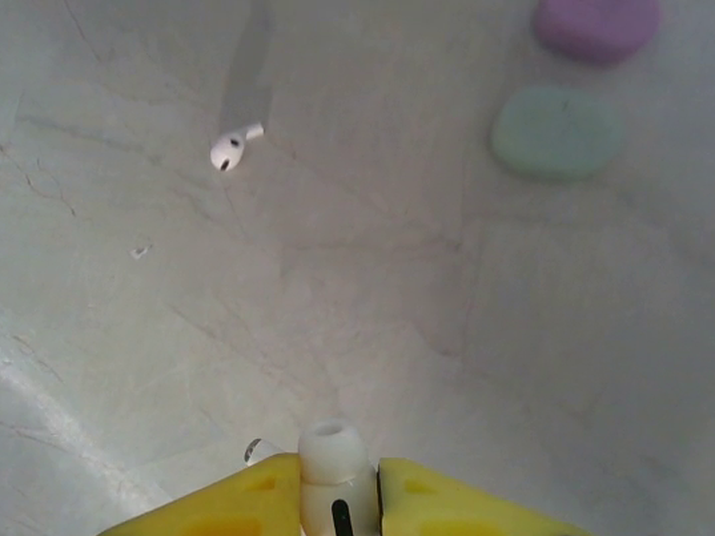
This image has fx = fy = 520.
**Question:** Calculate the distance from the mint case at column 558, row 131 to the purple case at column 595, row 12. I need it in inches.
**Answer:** Straight line: 3 in.

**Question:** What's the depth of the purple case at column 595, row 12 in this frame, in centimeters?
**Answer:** It's roughly 27 cm from the lens.

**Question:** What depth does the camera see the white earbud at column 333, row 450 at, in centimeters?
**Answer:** 9 cm or so.

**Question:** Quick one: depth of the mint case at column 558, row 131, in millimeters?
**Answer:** It's about 260 mm away.

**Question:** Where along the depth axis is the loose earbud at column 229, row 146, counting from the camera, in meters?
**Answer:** The depth is 0.25 m.

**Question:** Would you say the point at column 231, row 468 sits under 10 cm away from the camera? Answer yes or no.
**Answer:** no

